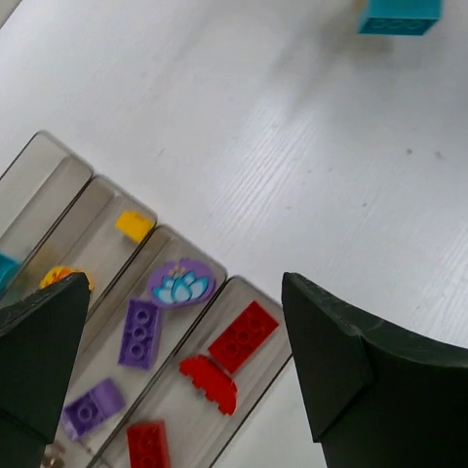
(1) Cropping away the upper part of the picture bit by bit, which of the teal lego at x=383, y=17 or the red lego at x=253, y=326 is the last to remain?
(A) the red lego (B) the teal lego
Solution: (A) the red lego
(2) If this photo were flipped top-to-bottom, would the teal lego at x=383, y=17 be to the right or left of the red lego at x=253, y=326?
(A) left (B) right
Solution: (B) right
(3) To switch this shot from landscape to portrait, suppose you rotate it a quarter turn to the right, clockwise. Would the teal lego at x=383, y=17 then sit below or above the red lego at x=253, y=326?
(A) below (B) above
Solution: (A) below
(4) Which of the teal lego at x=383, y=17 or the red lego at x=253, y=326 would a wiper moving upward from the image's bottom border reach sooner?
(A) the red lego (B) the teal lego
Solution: (A) the red lego
